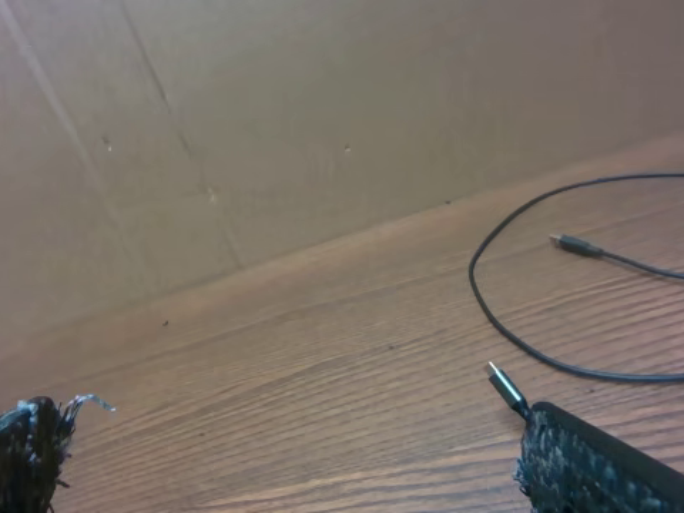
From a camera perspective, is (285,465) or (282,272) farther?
(282,272)

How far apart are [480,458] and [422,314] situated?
160 mm

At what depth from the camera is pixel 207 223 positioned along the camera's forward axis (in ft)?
2.07

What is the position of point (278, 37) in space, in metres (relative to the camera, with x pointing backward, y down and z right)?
(-0.534, -0.256, -0.075)

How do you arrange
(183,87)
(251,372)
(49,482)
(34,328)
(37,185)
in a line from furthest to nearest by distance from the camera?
1. (34,328)
2. (37,185)
3. (183,87)
4. (251,372)
5. (49,482)

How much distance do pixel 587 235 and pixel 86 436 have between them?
51.9 centimetres

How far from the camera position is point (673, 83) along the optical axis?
57.7 centimetres

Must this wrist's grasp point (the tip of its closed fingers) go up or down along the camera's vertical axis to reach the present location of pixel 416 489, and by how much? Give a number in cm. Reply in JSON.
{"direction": "down", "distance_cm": 10.6}

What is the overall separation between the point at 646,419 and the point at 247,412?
0.28 metres

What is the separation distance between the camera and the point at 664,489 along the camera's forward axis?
65 mm

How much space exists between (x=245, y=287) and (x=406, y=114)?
0.30m

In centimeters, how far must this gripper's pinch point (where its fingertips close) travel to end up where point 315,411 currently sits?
28.6

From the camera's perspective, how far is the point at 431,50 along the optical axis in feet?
1.80

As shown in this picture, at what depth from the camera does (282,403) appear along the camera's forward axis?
1.258 feet

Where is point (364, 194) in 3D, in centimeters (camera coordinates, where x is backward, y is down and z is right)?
(-62.0, -8.2, 2.8)

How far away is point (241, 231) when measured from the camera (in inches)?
25.08

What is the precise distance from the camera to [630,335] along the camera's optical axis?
1.106 feet

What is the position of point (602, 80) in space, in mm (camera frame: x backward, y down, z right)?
(-571, -209, 306)

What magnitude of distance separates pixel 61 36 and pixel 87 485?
19.55 inches

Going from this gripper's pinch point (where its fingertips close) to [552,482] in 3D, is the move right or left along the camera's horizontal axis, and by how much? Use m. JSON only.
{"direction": "right", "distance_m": 0.047}

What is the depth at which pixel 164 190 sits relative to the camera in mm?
607

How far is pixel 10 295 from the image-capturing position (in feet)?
2.19

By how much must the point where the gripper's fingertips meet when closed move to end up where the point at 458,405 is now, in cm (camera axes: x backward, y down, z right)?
(-23.4, 6.9, 8.8)

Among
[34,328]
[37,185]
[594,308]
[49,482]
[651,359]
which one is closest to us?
[49,482]

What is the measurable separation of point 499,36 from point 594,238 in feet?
0.85

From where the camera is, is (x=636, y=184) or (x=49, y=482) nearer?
(x=49, y=482)

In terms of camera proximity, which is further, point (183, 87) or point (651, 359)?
point (183, 87)
